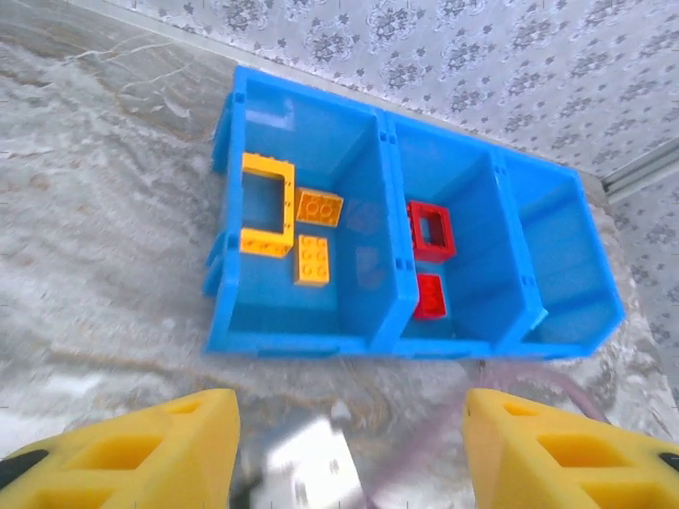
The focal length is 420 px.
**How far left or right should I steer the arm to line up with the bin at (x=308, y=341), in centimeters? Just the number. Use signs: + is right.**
-3.5

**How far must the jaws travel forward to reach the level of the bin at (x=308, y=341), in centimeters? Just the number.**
21.8

